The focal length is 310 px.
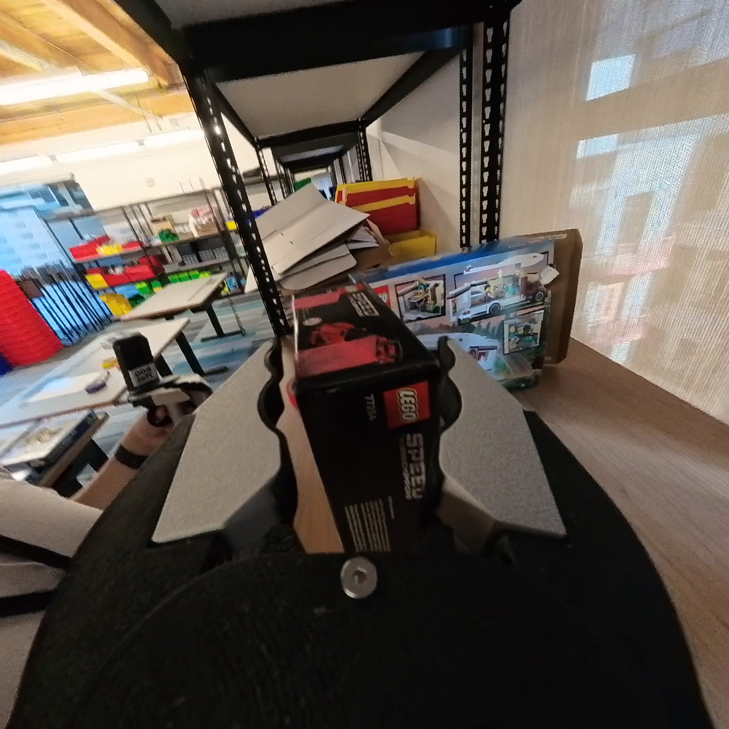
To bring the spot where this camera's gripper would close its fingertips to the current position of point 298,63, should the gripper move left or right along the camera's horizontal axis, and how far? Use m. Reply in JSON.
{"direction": "left", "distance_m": 0.130}

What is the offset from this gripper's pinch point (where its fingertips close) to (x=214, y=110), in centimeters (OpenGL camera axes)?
(-28.9, 47.9, -43.9)

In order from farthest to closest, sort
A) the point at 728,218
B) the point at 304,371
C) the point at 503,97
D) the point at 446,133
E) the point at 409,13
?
1. the point at 446,133
2. the point at 503,97
3. the point at 409,13
4. the point at 728,218
5. the point at 304,371

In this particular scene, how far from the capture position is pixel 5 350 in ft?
14.66

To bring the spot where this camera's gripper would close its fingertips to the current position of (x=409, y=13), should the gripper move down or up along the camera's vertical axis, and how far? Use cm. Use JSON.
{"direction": "up", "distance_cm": 63.2}

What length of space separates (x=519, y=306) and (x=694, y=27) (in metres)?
0.33

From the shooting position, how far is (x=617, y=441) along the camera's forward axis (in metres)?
0.38

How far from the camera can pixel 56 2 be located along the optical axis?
253.1 cm

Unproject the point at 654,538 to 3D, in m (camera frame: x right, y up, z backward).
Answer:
(0.272, -0.164, -0.287)

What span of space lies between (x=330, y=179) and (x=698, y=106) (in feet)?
15.37

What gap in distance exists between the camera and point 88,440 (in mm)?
1458

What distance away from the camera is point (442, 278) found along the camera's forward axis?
1.248ft

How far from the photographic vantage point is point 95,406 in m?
1.61

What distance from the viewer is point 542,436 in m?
0.08

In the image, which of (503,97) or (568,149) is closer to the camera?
(568,149)

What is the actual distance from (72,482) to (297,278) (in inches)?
58.11

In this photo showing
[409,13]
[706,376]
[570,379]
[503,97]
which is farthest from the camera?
[503,97]

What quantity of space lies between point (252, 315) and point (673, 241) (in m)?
4.94

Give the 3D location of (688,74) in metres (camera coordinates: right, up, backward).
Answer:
(0.363, 0.324, -0.342)

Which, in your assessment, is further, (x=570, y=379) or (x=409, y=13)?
(x=409, y=13)

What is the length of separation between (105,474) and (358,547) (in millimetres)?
503

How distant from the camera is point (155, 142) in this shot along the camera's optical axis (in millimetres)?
4471

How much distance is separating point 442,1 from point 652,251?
58.7 centimetres

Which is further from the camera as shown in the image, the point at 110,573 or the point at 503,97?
the point at 503,97

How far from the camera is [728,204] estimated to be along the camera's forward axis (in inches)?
13.19

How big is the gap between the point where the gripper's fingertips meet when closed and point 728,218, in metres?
0.47

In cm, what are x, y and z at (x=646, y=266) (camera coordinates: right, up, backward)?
(40.0, 13.9, -43.3)
